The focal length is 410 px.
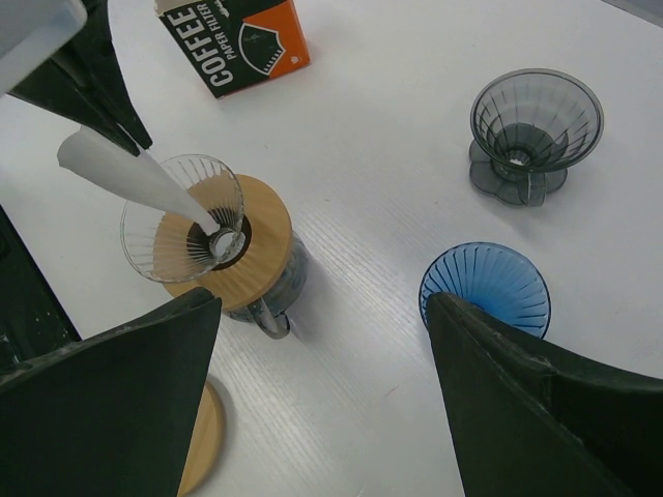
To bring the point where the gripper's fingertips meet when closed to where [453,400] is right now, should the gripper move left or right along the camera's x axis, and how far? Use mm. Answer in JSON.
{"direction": "right", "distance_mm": 39}

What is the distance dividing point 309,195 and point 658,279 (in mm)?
340

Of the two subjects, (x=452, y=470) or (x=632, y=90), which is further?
(x=632, y=90)

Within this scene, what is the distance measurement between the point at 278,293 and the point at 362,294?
88 millimetres

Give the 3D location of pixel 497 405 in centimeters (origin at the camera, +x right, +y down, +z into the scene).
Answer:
(3.7, 3.5, 8.9)

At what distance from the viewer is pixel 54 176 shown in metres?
0.541

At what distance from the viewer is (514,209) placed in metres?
0.404

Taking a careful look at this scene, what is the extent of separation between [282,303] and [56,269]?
1.004 feet

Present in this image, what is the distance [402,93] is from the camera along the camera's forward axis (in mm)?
476

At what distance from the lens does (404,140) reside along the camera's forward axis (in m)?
0.455

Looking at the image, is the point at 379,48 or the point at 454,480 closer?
the point at 454,480

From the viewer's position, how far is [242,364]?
0.404 metres

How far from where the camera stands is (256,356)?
40.4 cm

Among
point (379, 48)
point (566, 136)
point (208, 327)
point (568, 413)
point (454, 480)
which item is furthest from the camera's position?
point (379, 48)

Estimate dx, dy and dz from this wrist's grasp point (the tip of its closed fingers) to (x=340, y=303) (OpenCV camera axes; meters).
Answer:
(0.014, 0.040, 0.256)

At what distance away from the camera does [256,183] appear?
348 mm

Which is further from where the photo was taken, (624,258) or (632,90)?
(632,90)

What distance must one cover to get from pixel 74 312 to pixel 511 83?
520mm

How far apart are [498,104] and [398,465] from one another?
1.108 feet

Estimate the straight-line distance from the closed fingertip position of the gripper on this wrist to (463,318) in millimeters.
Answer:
55

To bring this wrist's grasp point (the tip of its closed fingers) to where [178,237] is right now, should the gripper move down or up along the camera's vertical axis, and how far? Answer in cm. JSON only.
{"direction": "up", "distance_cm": 2.5}

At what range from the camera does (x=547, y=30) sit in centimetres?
46.8

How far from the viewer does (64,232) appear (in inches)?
19.88

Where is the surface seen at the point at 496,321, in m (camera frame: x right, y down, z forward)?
(0.044, 0.020, 0.107)

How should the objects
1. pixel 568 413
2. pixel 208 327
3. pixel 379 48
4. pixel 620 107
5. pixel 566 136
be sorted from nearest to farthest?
pixel 568 413
pixel 208 327
pixel 566 136
pixel 620 107
pixel 379 48

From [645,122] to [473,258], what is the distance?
0.840 ft

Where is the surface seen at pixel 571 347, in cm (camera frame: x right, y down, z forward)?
(21.2, 8.9, 35.3)
